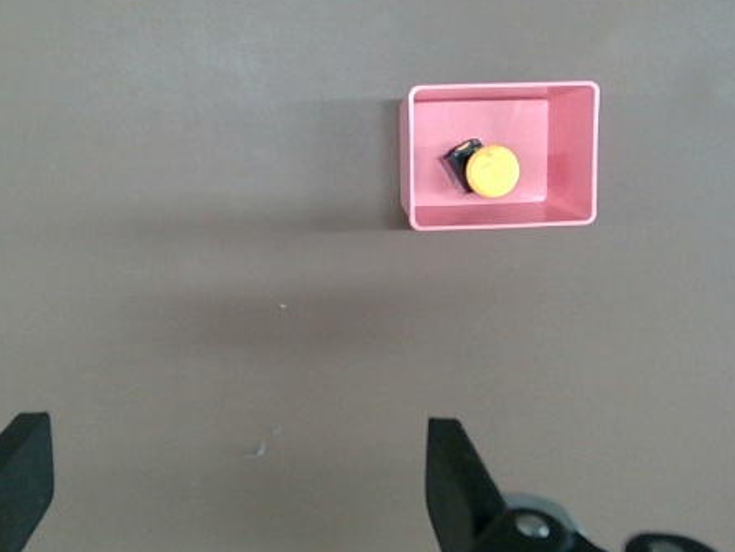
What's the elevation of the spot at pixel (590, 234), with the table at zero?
around 0.000 meters

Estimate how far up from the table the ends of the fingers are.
around 0.385 meters

